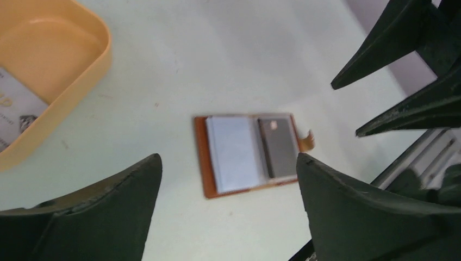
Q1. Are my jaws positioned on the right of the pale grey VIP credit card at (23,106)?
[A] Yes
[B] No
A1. A

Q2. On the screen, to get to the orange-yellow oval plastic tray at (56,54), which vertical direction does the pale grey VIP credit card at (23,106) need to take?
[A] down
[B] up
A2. B

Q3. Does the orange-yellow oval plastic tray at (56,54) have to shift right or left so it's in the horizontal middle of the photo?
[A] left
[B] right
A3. B

